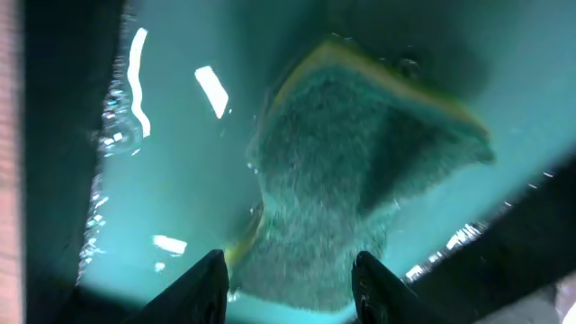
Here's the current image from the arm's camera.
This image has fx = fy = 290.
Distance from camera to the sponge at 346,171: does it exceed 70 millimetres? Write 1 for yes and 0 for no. 1
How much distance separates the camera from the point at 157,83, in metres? 0.100 metres
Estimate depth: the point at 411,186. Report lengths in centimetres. 9.1 centimetres
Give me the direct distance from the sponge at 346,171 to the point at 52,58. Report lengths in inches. 3.3 inches
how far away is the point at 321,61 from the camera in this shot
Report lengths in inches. 3.0 inches
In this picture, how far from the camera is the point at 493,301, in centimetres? 13.2 centimetres
